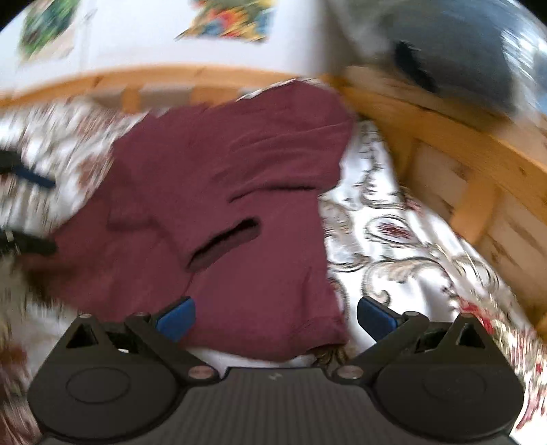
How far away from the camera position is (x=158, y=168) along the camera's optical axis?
359 millimetres

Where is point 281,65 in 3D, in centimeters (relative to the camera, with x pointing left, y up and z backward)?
(-1.4, 47.7, -58.7)

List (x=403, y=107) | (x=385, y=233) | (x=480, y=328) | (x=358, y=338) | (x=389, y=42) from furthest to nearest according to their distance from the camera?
(x=403, y=107)
(x=389, y=42)
(x=385, y=233)
(x=358, y=338)
(x=480, y=328)

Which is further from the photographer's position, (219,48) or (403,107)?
(219,48)

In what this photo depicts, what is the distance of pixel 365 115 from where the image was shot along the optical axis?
474 millimetres

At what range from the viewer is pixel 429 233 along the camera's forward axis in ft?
0.890

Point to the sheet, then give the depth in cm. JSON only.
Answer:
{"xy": [392, 233], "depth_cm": 23.8}

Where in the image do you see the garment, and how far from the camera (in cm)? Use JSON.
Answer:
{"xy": [239, 170], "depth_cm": 35.4}

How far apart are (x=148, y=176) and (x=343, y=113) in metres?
0.354

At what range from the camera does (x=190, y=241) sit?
0.850 feet

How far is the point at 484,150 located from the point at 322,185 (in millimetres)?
233

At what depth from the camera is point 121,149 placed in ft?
1.246

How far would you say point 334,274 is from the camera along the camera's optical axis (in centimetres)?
19.7

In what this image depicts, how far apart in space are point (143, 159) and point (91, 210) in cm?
12.5

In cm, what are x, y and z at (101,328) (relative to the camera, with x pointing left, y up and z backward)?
(5.9, -3.1, -6.7)

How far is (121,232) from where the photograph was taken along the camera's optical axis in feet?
0.894

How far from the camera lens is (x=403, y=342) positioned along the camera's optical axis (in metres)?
0.066

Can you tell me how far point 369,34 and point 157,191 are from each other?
1.482 feet

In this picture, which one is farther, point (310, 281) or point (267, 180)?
point (267, 180)
